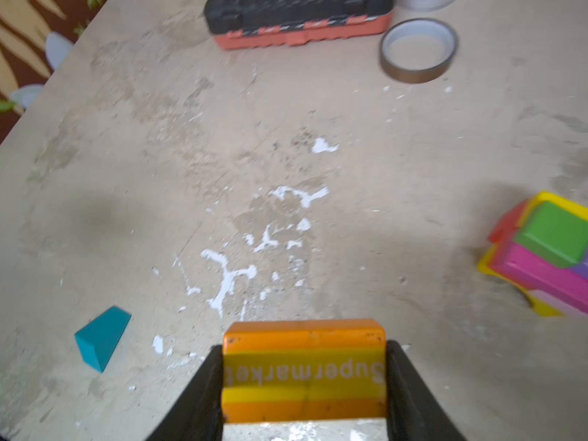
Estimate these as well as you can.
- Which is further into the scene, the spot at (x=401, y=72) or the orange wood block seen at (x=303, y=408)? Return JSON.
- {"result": "spot at (x=401, y=72)"}
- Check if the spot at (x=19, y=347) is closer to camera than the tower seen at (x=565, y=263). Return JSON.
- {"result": false}
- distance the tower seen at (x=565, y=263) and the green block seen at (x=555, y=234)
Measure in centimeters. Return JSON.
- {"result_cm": 1.7}
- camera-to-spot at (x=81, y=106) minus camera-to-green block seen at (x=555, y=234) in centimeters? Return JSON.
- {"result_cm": 27.9}
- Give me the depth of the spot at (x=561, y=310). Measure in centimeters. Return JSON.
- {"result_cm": 17.7}
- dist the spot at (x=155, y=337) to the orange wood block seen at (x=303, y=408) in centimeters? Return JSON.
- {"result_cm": 25.2}
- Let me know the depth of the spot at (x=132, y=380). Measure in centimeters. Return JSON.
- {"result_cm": 25.6}
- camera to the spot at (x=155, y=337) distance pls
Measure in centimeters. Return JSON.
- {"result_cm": 26.5}
